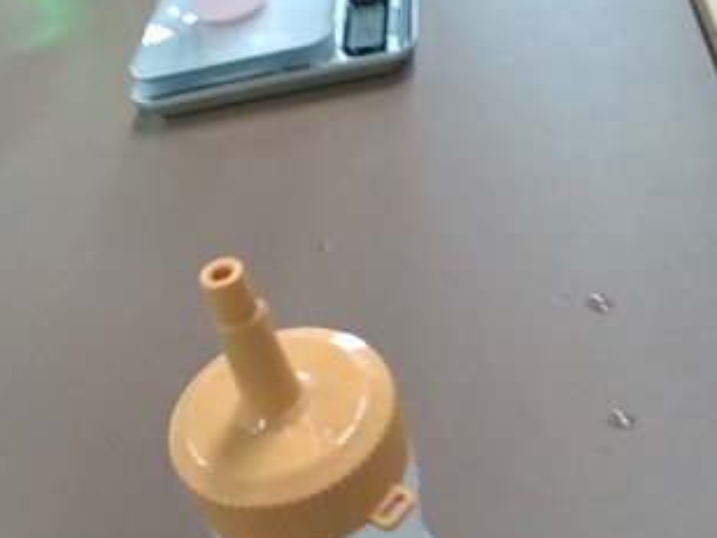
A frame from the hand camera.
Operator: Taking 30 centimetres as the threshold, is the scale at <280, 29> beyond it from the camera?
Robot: Yes.
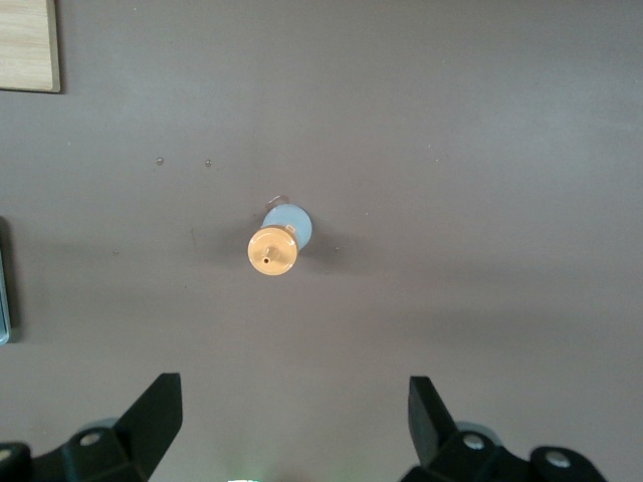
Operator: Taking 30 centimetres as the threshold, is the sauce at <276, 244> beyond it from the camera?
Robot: Yes.
